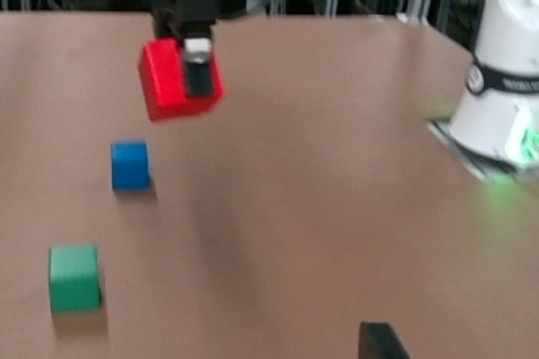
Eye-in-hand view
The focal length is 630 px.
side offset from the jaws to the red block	0.037 meters left
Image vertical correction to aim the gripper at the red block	Up
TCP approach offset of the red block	0.397 meters
